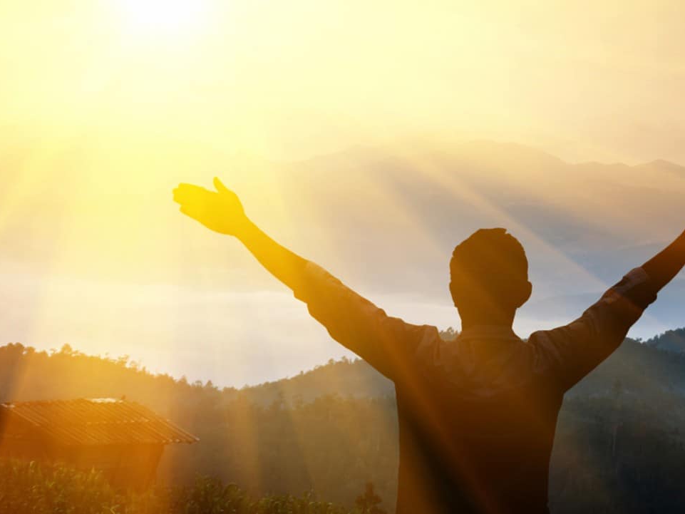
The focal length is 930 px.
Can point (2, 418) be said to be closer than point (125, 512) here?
No

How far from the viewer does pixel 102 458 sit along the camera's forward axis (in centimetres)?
3789

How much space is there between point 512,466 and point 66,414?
39200mm

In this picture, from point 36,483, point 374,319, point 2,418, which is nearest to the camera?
point 374,319

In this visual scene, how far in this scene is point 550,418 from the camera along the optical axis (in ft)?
10.4

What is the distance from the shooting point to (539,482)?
3.12m

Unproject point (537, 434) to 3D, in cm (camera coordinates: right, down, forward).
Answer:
(65, 60, 312)

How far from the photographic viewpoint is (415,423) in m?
3.15

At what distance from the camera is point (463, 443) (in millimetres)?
3118

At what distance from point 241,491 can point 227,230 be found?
44.5 ft

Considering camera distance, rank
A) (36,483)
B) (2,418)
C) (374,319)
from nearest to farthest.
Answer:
(374,319), (36,483), (2,418)

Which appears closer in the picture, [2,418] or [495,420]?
[495,420]

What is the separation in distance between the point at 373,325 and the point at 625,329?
0.90 meters

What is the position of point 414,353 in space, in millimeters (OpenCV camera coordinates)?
(242, 323, 3119)

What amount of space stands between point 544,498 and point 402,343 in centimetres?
70

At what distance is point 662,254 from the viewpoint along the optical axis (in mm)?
3336

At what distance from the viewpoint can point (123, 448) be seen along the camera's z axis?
127 ft

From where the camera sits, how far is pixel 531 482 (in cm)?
309

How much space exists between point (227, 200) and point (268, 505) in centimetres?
1399

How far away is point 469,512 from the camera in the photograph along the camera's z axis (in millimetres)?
3106

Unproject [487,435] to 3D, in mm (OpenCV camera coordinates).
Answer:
(487, 599, 3109)

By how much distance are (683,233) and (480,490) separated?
1225mm

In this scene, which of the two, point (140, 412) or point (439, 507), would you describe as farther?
point (140, 412)
